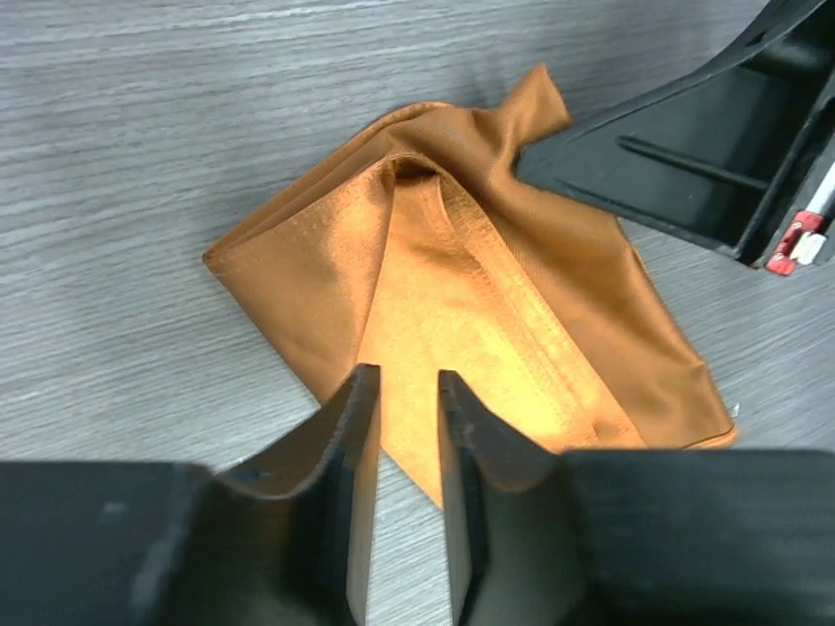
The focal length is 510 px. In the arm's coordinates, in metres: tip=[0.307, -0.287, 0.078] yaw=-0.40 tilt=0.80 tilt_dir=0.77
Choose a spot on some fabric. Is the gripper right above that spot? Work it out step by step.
Fabric: pixel (407, 257)
Going straight down, the gripper lands at: (358, 344)
Error right in the picture ≈ 0.022 m
Error up in the picture ≈ 0.032 m
Picture right, in the arm's axes = (cos(yaw), sin(yaw)) = (cos(-0.40), sin(-0.40)) = (0.921, -0.389)
Picture up, in the arm's axes = (-sin(yaw), cos(yaw)) = (0.389, 0.921)
Move = error right × picture right + error up × picture up = 0.022 × (0.921, -0.389) + 0.032 × (0.389, 0.921) = (0.033, 0.021) m
New position = tip + move = (0.307, -0.287) + (0.033, 0.021) = (0.340, -0.266) m
Length of the move = √(0.033² + 0.021²) = 0.039 m
Lined up (within 0.02 m)? 0.039 ≥ 0.02, so no
